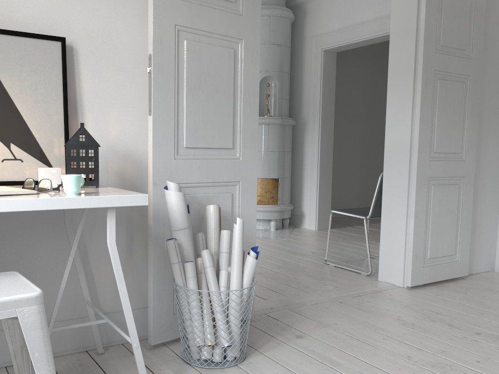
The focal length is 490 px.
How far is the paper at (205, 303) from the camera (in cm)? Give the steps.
Edges: (201, 257), (210, 347)
Actual span ≈ 40.3 cm
Apparent span = √((210 − 201)² + (347 − 257)²) = 90 px
Depth = focal length × actual span ÷ apparent span = 490 × 40.3 ÷ 90 = 219.4 cm
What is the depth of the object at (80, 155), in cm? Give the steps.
Edges: (85, 127), (83, 185)
Actual span ≈ 22.8 cm
Apparent span = √((85 − 83)² + (185 − 127)²) = 58 px
Depth = focal length × actual span ÷ apparent span = 490 × 22.8 ÷ 58 = 192.6 cm
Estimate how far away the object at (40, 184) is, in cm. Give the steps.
Edges: (23, 185), (62, 185)
Actual span ≈ 13.4 cm
Apparent span = 62 − 23 = 39 px
Depth = focal length × actual span ÷ apparent span = 490 × 13.4 ÷ 39 = 168.4 cm
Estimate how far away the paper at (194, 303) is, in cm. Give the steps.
Edges: (188, 261), (201, 346)
Actual span ≈ 37.4 cm
Apparent span = √((201 − 188)² + (346 − 261)²) = 86 px
Depth = focal length × actual span ÷ apparent span = 490 × 37.4 ÷ 86 = 213.1 cm
